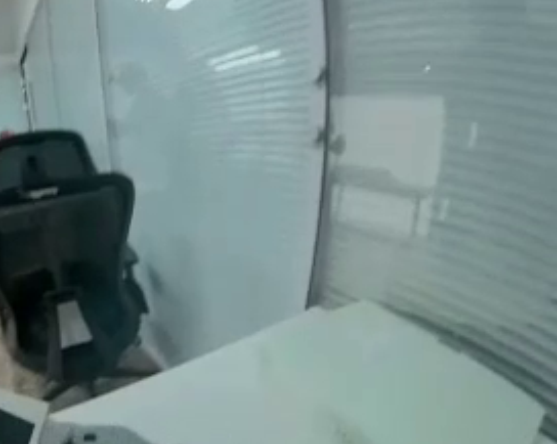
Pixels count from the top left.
Order point <37, 367> and point <439, 293> by distance to the camera: which is closest?
Answer:
point <439, 293>
distance from camera to point <35, 35>? (Unit: metres)
Answer:
2.044
What is the depth value of point <369, 183>? (Unit: metres)
Answer:
0.551
need distance point <408, 91> to point <304, 309>
(Unit: metres)
Answer:
0.452
Camera distance of point <377, 285>? (Unit: metres)
Answer:
0.560
which is deeper point <408, 91> or point <304, 309>
Answer:
point <304, 309>
Compute the norm of the vector from point <369, 183> to point <37, 367>. (Unit: metres)
Answer:
1.057
